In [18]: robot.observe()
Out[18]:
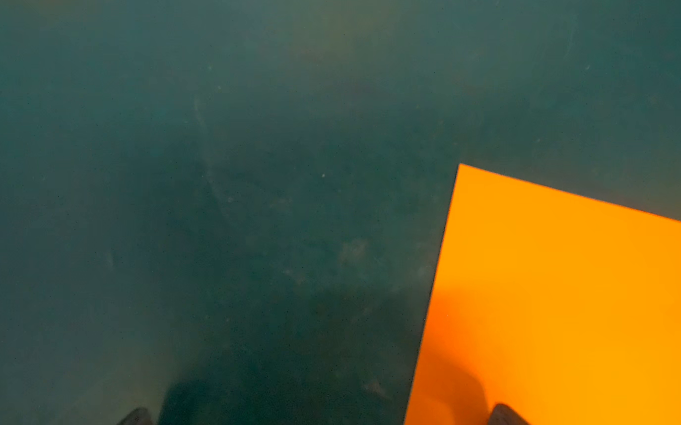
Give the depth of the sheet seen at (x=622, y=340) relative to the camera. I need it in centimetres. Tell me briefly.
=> The depth is 10.1 cm.
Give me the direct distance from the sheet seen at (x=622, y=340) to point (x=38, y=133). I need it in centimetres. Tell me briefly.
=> approx 19.2 cm
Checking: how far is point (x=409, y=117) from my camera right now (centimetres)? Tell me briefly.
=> I'd say 10.9 cm.
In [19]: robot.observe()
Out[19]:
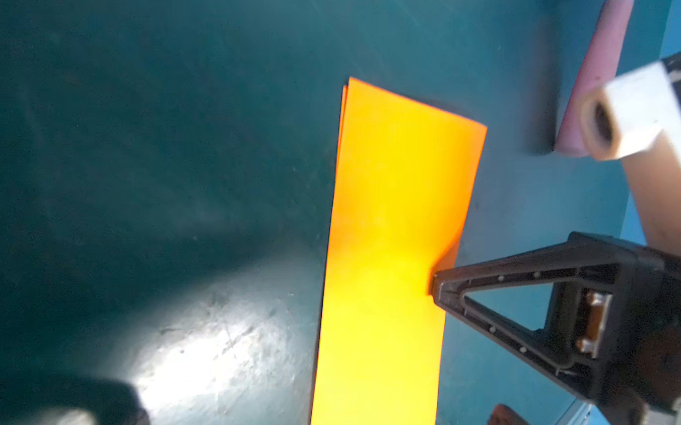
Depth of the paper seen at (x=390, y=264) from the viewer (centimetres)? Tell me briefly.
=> Close to 16.2 cm.
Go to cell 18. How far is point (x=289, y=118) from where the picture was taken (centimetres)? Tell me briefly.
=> Approximately 10.8 cm.
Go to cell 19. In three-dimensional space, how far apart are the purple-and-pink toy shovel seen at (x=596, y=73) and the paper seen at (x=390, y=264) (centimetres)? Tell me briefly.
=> They're about 21.2 cm apart.
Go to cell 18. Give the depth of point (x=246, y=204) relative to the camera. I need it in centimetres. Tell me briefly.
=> About 10.4 cm from the camera.
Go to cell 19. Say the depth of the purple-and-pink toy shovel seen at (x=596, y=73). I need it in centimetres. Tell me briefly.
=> Estimated at 24.9 cm.
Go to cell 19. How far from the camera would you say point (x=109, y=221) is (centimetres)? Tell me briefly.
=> 8.2 cm, roughly.
